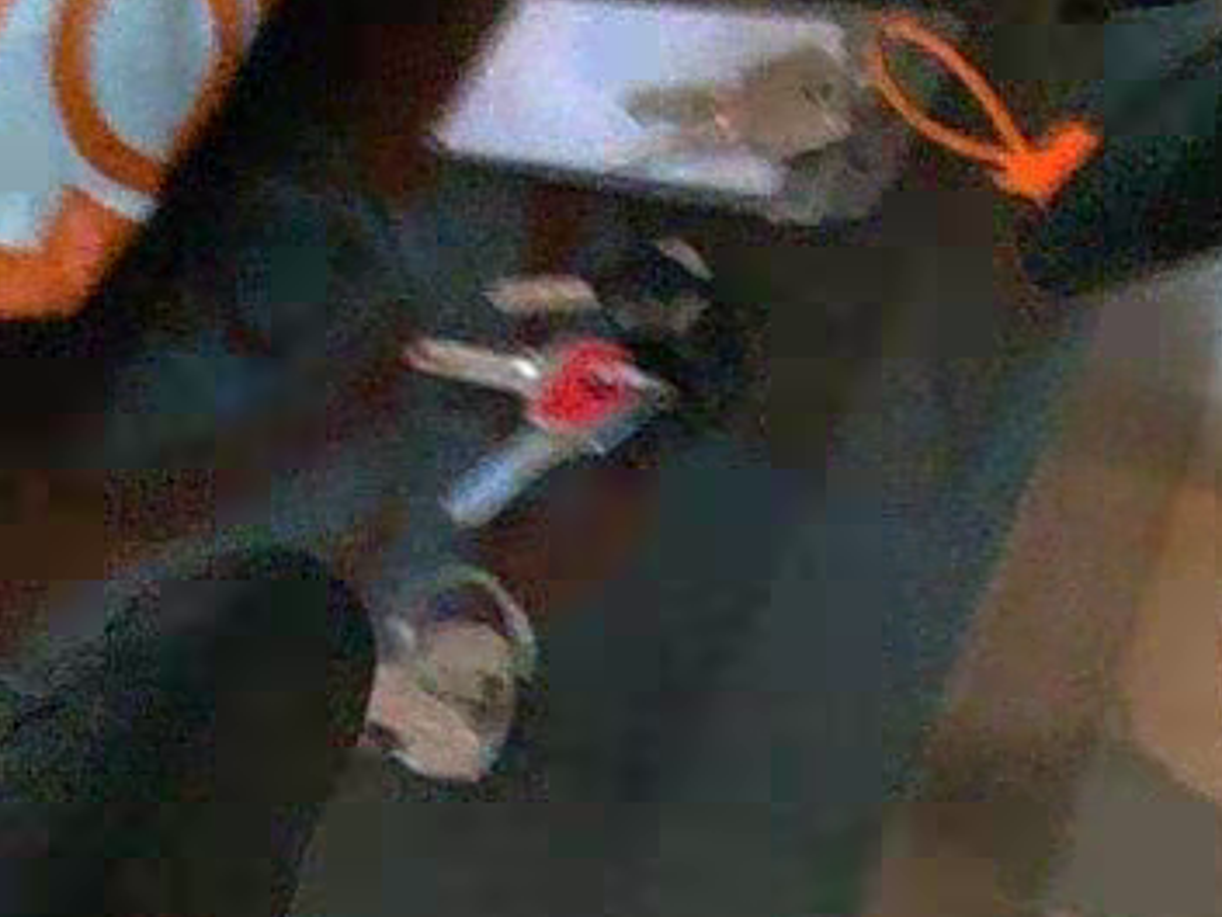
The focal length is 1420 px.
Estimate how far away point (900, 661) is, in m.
0.25
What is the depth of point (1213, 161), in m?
0.20
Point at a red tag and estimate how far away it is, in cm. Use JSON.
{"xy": [584, 387], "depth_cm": 27.7}
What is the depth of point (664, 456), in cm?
27.7
